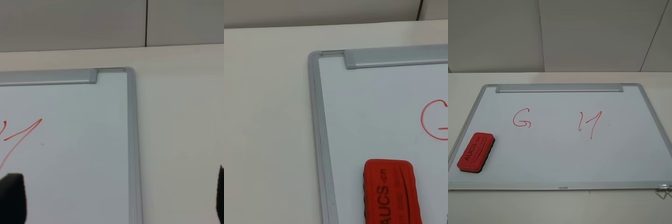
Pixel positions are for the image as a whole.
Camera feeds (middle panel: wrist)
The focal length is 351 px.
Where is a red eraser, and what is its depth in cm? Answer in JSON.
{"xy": [392, 205], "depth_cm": 37.4}
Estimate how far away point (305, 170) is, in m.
0.44
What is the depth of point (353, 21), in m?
0.67
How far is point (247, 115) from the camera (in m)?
0.50
